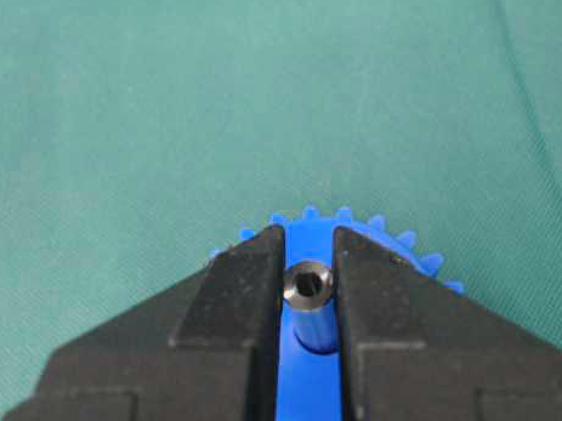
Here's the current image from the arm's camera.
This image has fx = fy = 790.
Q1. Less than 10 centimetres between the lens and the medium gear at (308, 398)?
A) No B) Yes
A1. A

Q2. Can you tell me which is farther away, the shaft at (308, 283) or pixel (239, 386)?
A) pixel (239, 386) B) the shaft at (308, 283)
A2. B

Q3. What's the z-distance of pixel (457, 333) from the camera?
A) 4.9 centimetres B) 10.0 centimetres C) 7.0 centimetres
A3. B

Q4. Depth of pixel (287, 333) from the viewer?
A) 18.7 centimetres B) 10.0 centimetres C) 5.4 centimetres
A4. A

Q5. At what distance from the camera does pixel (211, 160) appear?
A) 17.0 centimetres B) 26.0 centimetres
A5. B

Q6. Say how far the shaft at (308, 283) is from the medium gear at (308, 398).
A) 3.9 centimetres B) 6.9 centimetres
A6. A

